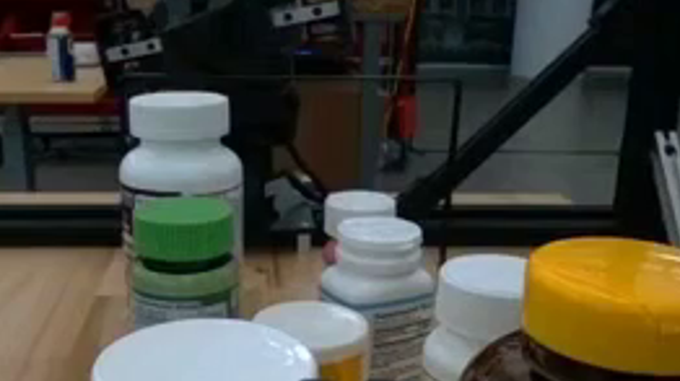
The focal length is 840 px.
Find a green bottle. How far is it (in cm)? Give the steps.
Position in the image: (185, 273)
Edge pixels: (136, 263), (234, 263)
Span in pixels = 234 - 136 = 98 px
Actual span ≈ 4.2 cm
Distance = focal length · actual span / span in pixels = 840 · 4.2 / 98 = 36.0 cm
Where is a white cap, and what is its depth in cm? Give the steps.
Position in the image: (172, 115)
Edge pixels: (131, 116), (229, 116)
Span in pixels = 229 - 131 = 98 px
Actual span ≈ 5.0 cm
Distance = focal length · actual span / span in pixels = 840 · 5.0 / 98 = 42.9 cm
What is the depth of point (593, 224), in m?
0.789
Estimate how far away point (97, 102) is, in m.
2.120
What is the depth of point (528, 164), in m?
5.026
